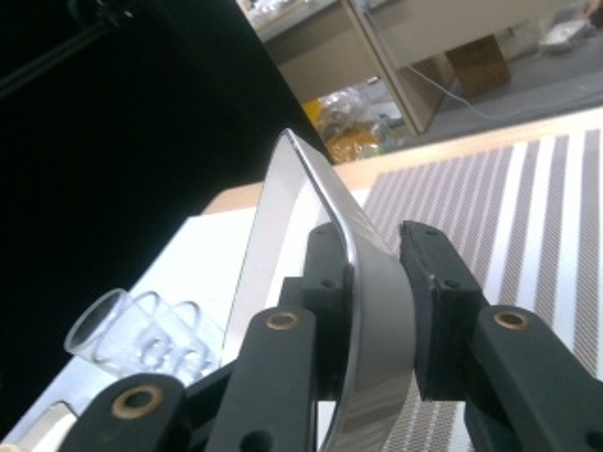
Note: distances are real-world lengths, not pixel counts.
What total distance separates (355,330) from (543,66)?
201.3cm

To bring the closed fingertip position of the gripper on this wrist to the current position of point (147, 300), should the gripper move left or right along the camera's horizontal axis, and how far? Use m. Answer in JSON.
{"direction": "left", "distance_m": 0.160}

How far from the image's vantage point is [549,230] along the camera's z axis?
27.2cm

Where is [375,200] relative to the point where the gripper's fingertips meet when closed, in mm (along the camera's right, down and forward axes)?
(61, -33, 318)

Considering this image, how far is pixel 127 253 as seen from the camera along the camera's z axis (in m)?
1.257

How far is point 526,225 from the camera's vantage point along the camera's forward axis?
11.30 inches

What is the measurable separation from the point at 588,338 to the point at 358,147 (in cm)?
183.2

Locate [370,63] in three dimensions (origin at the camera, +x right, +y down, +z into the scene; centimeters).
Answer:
(29.3, -68.9, 171.0)

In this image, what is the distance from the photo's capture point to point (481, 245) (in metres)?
0.300

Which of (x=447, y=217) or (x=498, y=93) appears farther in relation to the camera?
(x=498, y=93)

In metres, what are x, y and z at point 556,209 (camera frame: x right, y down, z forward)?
(0.185, -0.012, 0.281)

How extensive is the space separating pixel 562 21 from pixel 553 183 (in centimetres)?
197.6

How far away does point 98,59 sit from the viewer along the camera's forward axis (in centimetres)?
124.7

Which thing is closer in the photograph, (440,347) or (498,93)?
(440,347)

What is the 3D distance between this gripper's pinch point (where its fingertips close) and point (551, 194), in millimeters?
251

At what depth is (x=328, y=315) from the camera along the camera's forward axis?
0.250 feet

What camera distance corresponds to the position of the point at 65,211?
1.170 meters

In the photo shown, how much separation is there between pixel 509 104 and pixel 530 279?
161.9cm

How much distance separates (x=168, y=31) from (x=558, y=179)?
137.1 centimetres

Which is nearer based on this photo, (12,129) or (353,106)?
(12,129)

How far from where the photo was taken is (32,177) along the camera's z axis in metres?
1.132

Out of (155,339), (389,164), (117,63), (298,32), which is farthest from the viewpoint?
(298,32)

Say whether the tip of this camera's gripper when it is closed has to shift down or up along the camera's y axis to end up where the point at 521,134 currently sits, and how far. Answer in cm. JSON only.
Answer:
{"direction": "up", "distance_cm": 10.0}

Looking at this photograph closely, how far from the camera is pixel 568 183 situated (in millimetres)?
291

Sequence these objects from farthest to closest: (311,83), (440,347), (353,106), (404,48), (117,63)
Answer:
(353,106) → (311,83) → (404,48) → (117,63) → (440,347)

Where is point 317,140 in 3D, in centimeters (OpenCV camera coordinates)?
(6.8, -34.5, 165.4)

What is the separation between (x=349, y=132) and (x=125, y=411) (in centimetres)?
217.0
